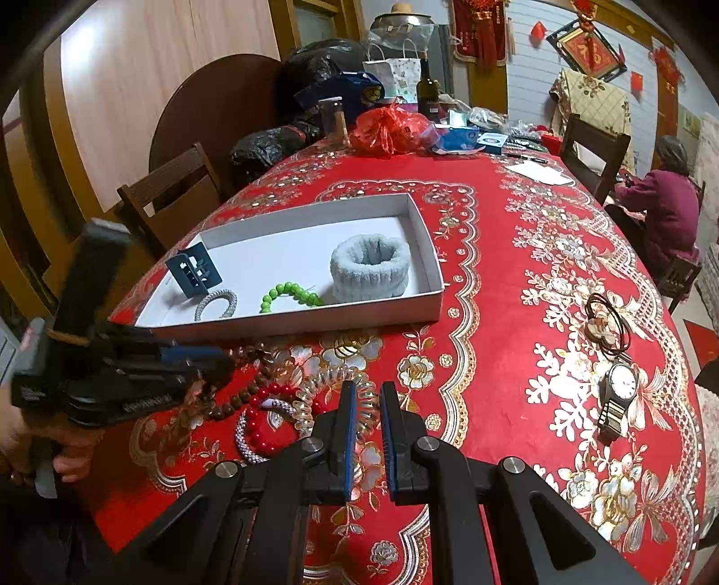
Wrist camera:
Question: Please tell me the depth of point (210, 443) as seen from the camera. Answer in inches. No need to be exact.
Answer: Depth: 7 in.

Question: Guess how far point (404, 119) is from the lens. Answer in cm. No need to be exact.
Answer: Somewhere near 60 cm.

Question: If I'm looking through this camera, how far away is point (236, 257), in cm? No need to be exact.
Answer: Depth: 36 cm.

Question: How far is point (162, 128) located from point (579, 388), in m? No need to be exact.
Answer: Somewhere around 1.36 m.

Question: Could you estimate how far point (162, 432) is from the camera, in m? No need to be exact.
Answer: The depth is 0.19 m.

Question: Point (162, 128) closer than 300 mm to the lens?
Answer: Nope

